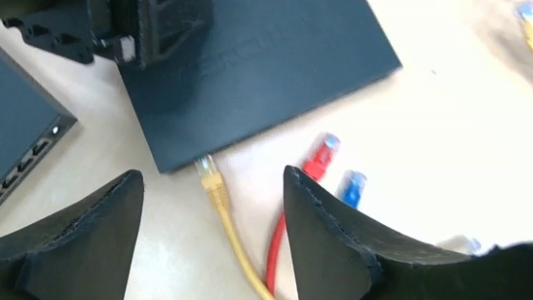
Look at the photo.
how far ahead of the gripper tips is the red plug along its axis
53 mm
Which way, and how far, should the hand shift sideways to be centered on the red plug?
right 61 mm
